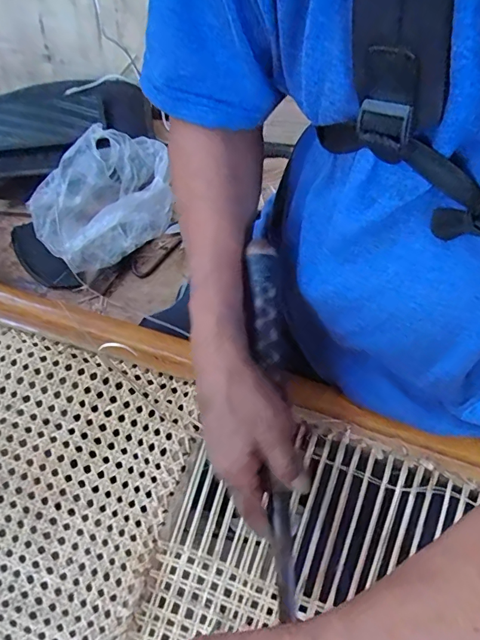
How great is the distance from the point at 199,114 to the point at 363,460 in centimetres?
30.9

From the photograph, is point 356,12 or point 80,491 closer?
point 356,12

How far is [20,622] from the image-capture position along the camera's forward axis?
37.6cm

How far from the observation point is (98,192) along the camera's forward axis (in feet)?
1.85

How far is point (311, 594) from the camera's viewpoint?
1.182 feet

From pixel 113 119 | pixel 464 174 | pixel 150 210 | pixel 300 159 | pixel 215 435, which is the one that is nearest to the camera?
pixel 464 174

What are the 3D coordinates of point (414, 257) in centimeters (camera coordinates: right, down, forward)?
(11.3, -4.0, 28.2)

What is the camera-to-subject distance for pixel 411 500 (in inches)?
14.38

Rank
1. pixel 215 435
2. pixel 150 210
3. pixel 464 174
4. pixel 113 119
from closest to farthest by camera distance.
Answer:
pixel 464 174, pixel 215 435, pixel 150 210, pixel 113 119

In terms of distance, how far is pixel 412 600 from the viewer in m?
0.23

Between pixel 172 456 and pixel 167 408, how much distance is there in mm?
43

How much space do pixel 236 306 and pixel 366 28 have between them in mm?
177

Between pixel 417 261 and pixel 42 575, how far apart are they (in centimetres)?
40.1

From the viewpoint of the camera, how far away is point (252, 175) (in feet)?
1.16

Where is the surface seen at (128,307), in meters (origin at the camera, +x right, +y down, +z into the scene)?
(-0.139, -0.015, 0.544)

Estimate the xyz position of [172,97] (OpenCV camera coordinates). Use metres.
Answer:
(-0.049, -0.160, 0.312)

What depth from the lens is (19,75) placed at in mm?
678

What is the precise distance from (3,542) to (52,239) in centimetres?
31.9

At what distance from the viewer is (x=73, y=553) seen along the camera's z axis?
38.3cm

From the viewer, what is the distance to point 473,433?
0.35 m

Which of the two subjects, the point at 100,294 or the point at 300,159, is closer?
the point at 300,159

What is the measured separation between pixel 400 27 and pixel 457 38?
0.03 metres

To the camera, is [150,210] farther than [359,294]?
Yes
